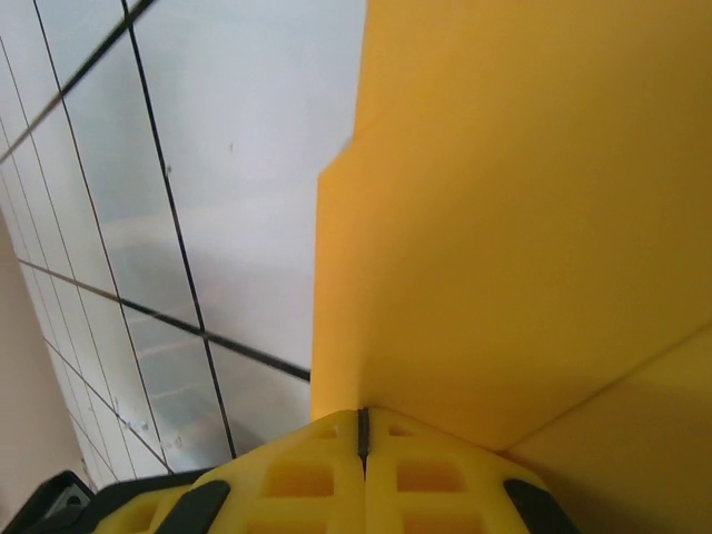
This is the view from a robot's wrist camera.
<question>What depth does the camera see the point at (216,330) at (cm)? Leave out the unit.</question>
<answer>14.4</answer>
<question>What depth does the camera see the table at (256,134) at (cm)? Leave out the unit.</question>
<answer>9.8</answer>
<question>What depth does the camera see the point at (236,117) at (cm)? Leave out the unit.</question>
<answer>10.2</answer>
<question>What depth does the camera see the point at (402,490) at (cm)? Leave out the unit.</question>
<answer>6.8</answer>
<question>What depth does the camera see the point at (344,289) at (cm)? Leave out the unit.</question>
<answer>8.7</answer>
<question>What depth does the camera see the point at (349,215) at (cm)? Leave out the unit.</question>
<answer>8.1</answer>
